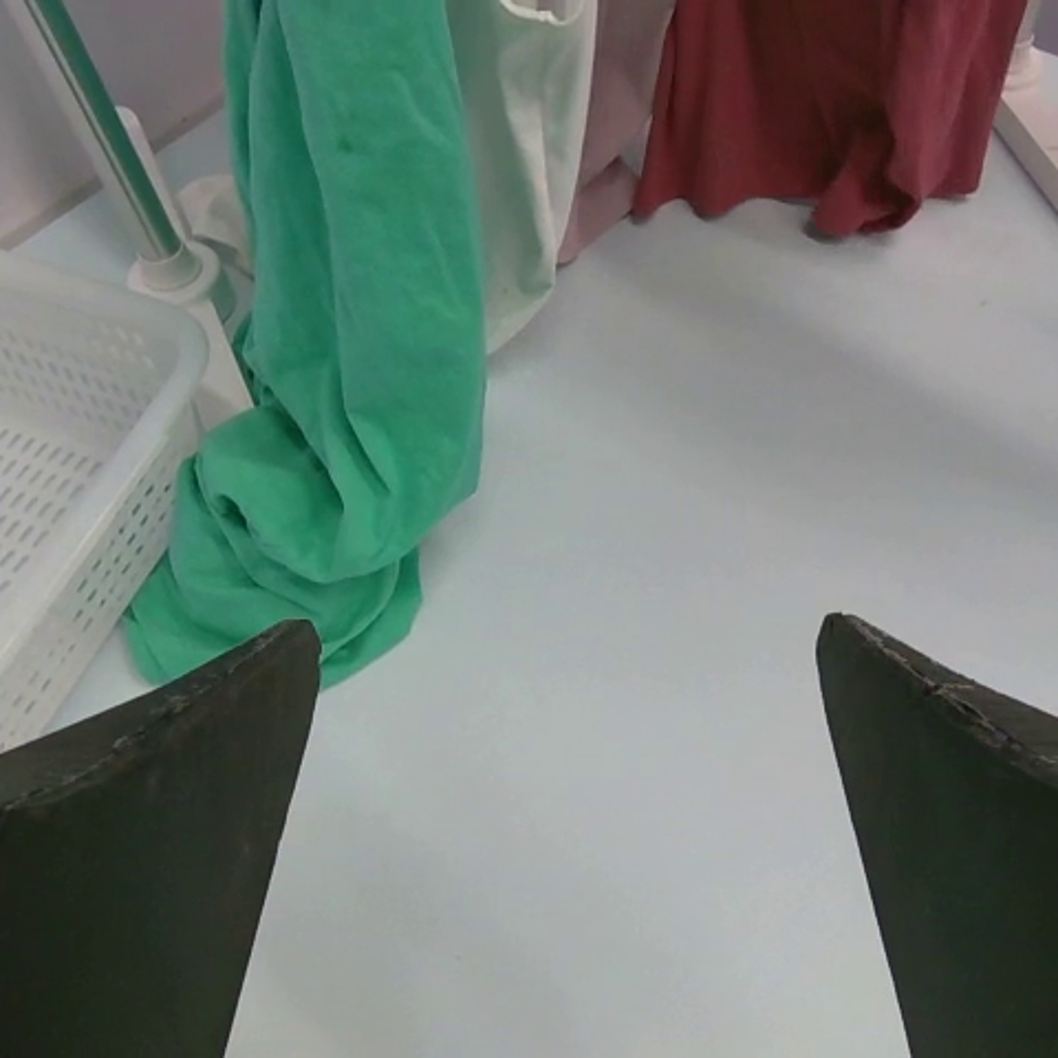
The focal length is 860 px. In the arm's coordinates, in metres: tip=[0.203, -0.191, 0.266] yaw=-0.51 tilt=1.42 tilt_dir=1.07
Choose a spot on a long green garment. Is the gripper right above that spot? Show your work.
Long green garment: pixel (311, 497)
Going straight down, the gripper lands at: (592, 882)
Gap right in the image ≈ -0.124 m
Gap up in the image ≈ 0.155 m
Image right, in the arm's axes = (cos(yaw), sin(yaw)) = (cos(-0.51), sin(-0.51)) = (0.873, -0.488)
Image up, in the arm's axes = (-sin(yaw), cos(yaw)) = (0.488, 0.873)
Move = gap right · image right + gap up · image up = -0.124 · (0.873, -0.488) + 0.155 · (0.488, 0.873) = (-0.033, 0.196) m
Goal = tip + move = (0.203, -0.191) + (-0.033, 0.196) = (0.170, 0.005) m
Length of the move = √((-0.033)² + 0.196²) = 0.199 m
Lined up (within 0.02 m)? 0.199 ≥ 0.02, so no
